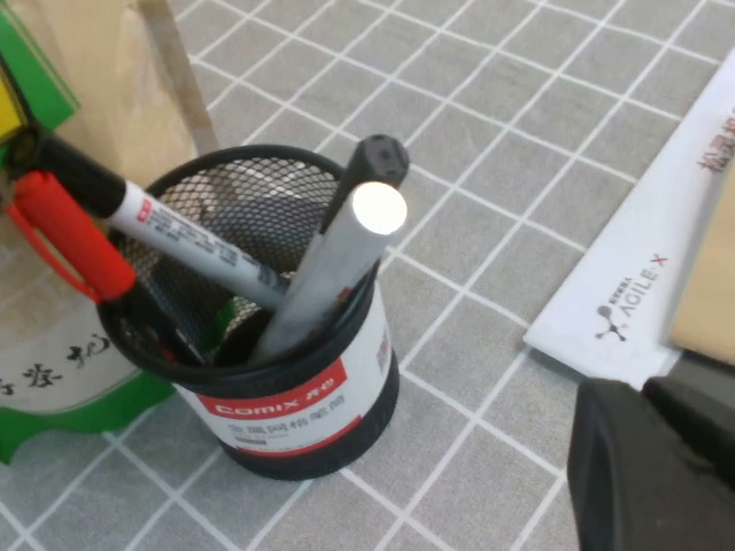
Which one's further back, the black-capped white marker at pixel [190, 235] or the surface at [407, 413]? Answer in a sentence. When the black-capped white marker at pixel [190, 235] and the surface at [407, 413] are compared by camera distance, the farther is the surface at [407, 413].
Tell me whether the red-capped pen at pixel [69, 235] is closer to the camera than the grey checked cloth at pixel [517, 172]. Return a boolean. true
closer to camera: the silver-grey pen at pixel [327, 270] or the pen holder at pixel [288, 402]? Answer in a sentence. From the camera's viewpoint, the closer of the silver-grey pen at pixel [327, 270] and the pen holder at pixel [288, 402] is the silver-grey pen.
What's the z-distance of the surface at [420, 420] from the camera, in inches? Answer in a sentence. Along the camera's viewing axis, the surface at [420, 420] is 11.2 inches out.
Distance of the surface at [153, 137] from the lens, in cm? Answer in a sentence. Seen from the camera, the surface at [153, 137] lies at a depth of 24.6 centimeters.
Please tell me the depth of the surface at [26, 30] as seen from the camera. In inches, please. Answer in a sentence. Looking through the camera, the surface at [26, 30] is about 7.5 inches away.
